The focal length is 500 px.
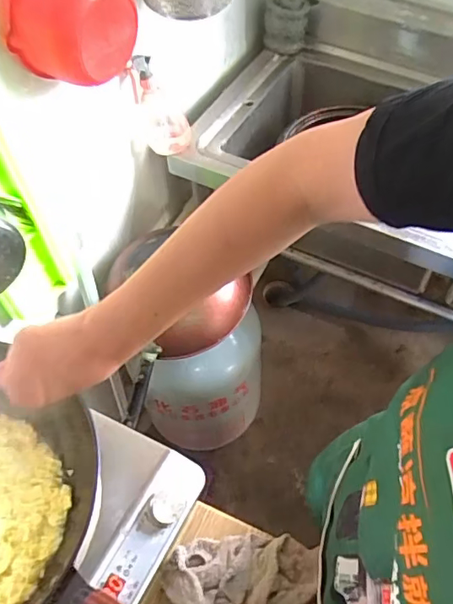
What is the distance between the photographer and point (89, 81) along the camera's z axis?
2.376 ft

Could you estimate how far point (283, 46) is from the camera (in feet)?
4.022

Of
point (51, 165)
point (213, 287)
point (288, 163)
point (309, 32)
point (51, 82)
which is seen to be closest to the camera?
point (288, 163)

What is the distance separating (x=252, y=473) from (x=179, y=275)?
1.200 m

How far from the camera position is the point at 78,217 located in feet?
3.631

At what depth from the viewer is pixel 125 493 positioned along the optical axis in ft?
1.985

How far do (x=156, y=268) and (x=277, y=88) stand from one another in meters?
1.053

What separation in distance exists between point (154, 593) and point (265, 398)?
1090 millimetres

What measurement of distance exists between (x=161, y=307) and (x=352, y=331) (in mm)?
1435

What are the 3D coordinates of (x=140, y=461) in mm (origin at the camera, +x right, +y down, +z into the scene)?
(-100, 195, 627)

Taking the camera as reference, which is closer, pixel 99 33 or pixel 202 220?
pixel 202 220

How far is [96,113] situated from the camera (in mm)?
912

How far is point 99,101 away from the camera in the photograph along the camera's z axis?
888 millimetres

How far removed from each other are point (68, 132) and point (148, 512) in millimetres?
666

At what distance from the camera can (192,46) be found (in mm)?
1205

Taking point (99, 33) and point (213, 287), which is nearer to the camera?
point (213, 287)

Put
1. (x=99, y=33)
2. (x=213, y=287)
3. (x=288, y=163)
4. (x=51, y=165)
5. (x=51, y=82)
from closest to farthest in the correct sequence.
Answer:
(x=288, y=163) → (x=213, y=287) → (x=99, y=33) → (x=51, y=82) → (x=51, y=165)

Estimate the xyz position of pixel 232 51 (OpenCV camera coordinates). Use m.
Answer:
(0.024, -0.623, 1.236)

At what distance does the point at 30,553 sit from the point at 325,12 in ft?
4.148

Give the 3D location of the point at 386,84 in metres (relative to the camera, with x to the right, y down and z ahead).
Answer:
(0.428, -0.573, 1.258)

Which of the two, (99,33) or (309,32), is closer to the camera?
(99,33)

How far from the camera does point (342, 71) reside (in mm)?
1262

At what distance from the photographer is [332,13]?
120.0 cm
